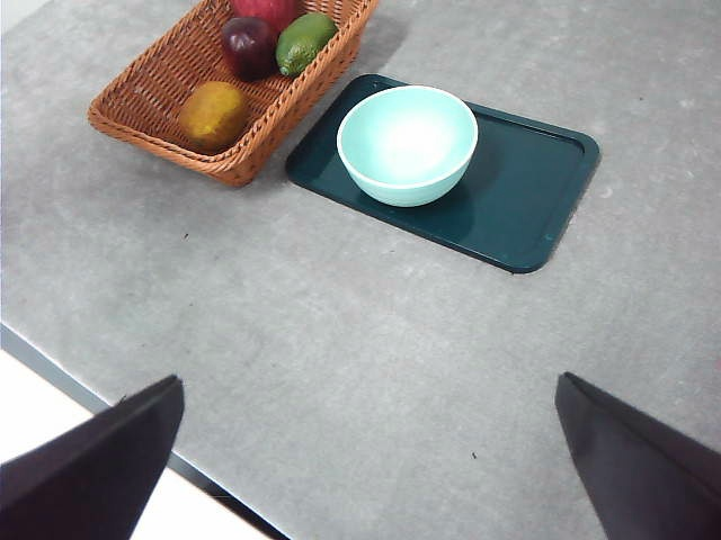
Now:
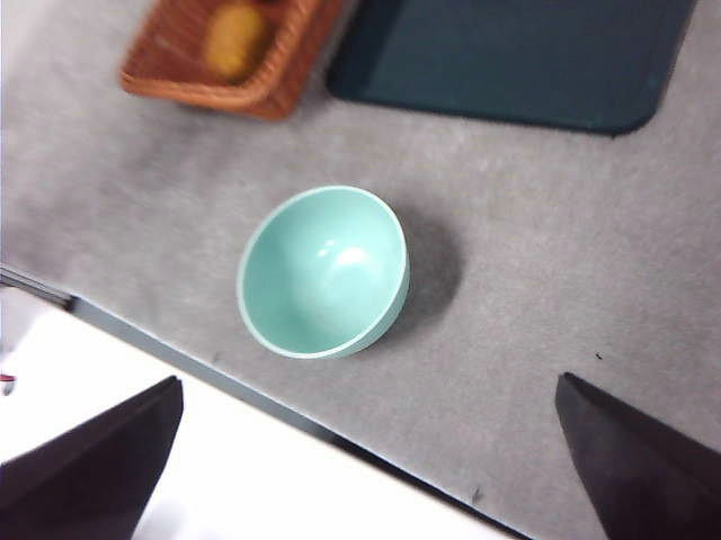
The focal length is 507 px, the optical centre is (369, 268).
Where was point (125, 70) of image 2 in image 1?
[96, 105]
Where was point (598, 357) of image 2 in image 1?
[474, 456]
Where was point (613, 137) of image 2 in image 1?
[512, 273]
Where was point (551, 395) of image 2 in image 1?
[430, 483]
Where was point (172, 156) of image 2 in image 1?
[120, 193]
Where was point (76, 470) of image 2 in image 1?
on the gripper
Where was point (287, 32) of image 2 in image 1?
[262, 118]
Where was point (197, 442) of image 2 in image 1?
hidden
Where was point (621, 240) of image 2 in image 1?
[506, 359]
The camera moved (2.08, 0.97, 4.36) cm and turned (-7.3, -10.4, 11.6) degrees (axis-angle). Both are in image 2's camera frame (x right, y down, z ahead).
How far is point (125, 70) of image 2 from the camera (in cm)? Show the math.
In image 1: (96, 105)
Lens distortion: small
Corrected for the turn = (96, 105) rotated by (7.3, 10.4, -11.6) degrees = (165, 96)
Parallax in x = 165 − 125 = 40 px
Pixels from centre = 165 − 369 = -204 px
Depth = (focal length × move right − pixels from centre × move ahead) / parallax = (507 × 2.08 − (-204) × 4.36) / 40 = (1054.56 − (-889.44)) / 40 = 1944 / 40 = 48.6 cm
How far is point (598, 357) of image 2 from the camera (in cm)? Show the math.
In image 1: (474, 456)
Lens distortion: small
Corrected for the turn = (474, 456) rotated by (7.3, 10.4, -11.6) degrees = (600, 360)
Parallax in y = 360 − 357 = 3 px, too small to triangulate
Estimated depth ≈ 29.6 cm
